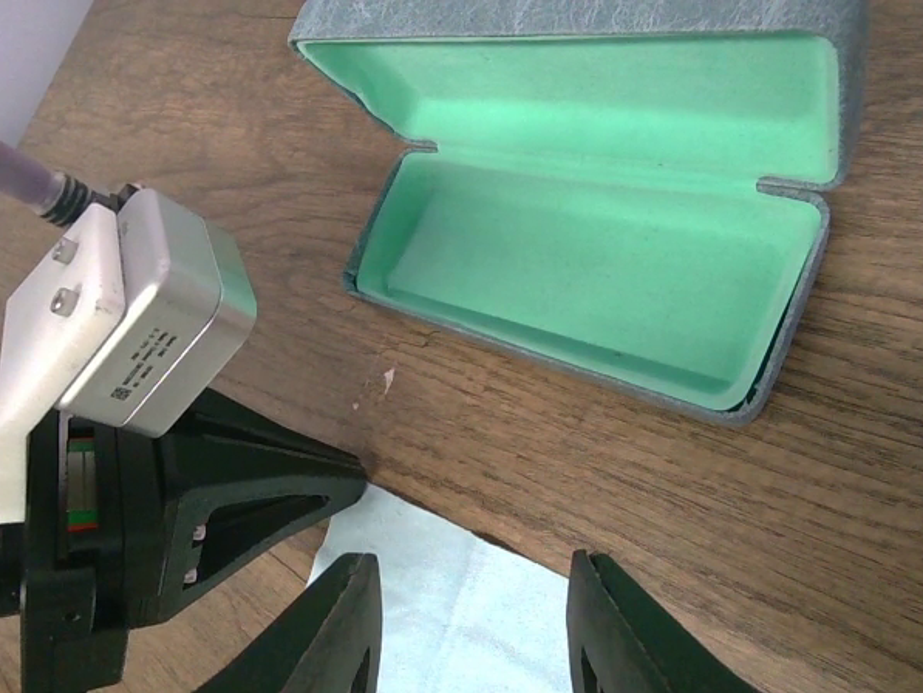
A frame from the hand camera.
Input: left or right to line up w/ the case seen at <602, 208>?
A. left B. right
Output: B
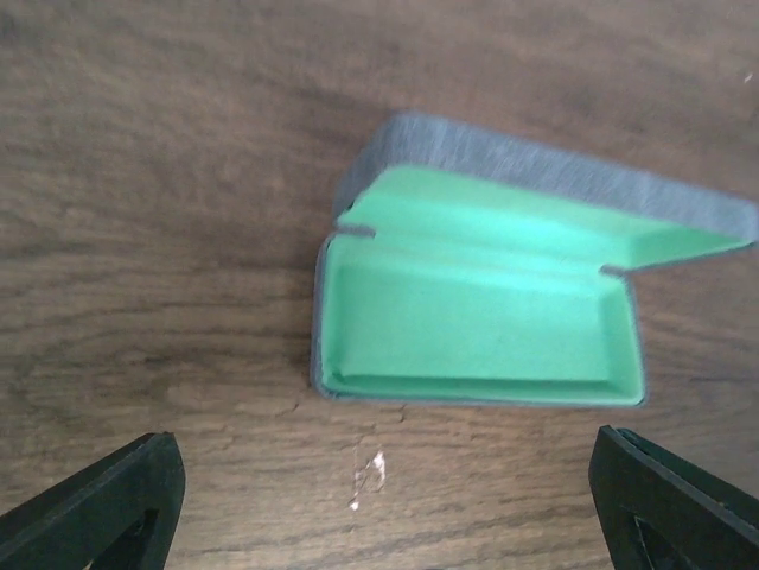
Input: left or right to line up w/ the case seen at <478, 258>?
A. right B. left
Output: A
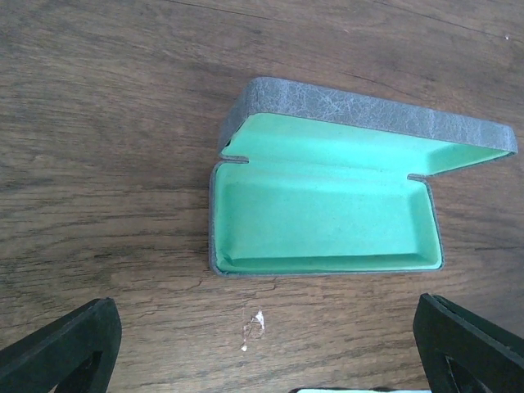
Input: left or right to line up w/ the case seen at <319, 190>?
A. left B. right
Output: B
